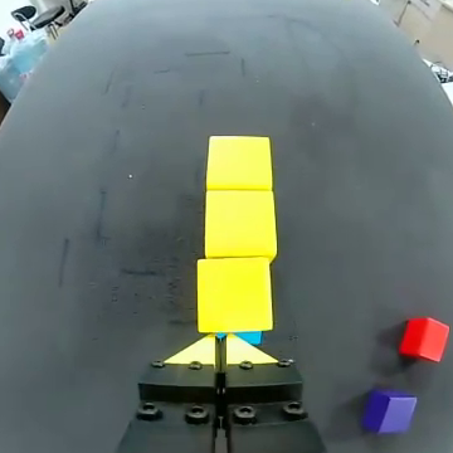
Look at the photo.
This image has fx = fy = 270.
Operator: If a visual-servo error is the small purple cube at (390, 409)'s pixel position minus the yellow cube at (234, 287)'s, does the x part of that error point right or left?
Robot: right
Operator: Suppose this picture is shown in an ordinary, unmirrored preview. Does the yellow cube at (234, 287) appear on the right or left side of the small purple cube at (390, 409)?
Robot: left
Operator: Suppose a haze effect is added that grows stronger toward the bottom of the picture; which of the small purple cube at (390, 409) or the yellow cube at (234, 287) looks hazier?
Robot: the small purple cube
